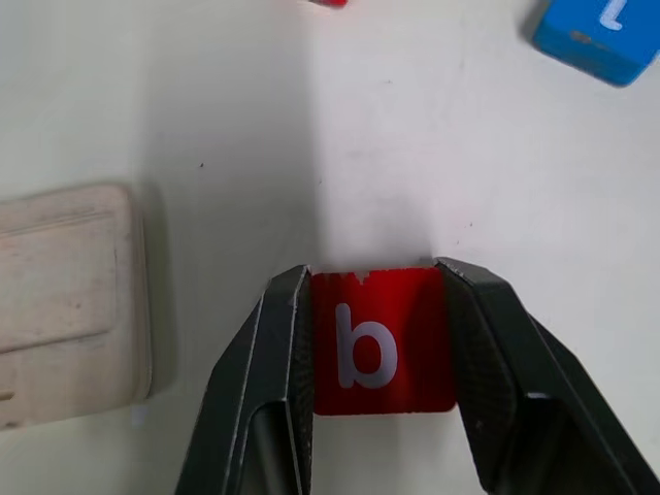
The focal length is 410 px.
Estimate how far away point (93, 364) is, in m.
0.102
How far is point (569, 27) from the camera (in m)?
0.112
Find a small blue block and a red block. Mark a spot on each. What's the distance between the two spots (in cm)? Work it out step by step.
Small blue block: at (608, 38), depth ≈ 11.0 cm
Red block: at (382, 332), depth ≈ 9.0 cm
Difference across the image ≈ 10.0 cm
Depth difference = 11.0 − 9.0 = 2.0 cm
Total distance = √(difference across the image² + depth difference²) = √(10.0² + 2.0²) = 10.2 cm
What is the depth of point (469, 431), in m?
0.076
